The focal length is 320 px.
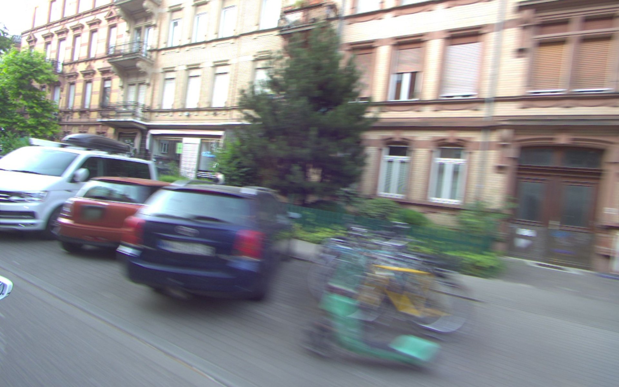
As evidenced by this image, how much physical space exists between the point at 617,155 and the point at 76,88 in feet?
103

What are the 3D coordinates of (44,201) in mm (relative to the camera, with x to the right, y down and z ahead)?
(-5128, -18, 6121)

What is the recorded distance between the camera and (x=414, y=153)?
39.2ft

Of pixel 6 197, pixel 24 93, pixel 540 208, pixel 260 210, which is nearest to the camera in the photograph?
pixel 260 210

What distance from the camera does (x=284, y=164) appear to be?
1001cm

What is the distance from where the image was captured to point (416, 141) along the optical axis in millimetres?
11920

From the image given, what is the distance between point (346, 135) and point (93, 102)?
2151 cm

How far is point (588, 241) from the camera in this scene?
9.62 metres

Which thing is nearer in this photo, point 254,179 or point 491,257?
point 491,257

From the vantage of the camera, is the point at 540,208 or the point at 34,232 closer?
the point at 34,232

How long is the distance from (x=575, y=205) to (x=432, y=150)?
4.57m

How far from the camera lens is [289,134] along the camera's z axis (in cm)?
1125

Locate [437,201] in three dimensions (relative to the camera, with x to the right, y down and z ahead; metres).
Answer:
(4.65, -0.04, 11.71)

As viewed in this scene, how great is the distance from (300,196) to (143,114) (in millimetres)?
14889

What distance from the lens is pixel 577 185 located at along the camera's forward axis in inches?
386

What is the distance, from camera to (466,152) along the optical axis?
11251 millimetres

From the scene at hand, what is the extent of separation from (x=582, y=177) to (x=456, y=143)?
3.75 m

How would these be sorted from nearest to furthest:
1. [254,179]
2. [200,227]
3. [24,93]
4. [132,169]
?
[200,227], [132,169], [254,179], [24,93]

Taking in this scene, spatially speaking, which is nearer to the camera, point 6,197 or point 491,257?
point 6,197

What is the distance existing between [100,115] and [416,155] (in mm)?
21945

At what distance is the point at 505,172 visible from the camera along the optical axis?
34.3 feet

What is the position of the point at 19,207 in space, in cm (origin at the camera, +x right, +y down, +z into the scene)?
(-541, 10, 592)

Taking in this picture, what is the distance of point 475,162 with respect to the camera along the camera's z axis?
10984mm
